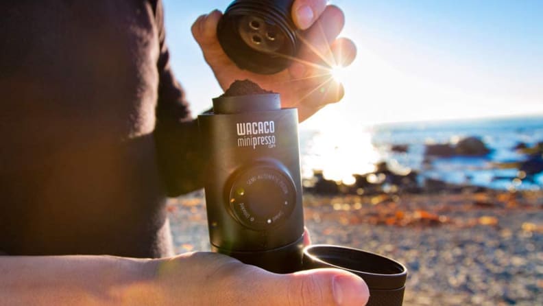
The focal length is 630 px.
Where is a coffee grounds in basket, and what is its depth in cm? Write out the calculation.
Pixel: (244, 88)
Edges: (221, 95), (275, 92)
Size in pixels = sqrt((275 - 221)**2 + (95 - 92)**2) = 54 px
True size ~ 3.5 cm
Depth = focal length * true size / size in pixels = 630 * 3.5 / 54 = 40.8 cm
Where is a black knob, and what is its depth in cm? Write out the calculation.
Pixel: (262, 197)
Edges: (230, 208), (295, 187)
Size in pixels = sqrt((295 - 230)**2 + (208 - 187)**2) = 68 px
True size ~ 4.4 cm
Depth = focal length * true size / size in pixels = 630 * 4.4 / 68 = 40.8 cm
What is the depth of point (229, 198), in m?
0.41
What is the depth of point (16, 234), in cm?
43.6
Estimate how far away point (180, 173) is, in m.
0.57
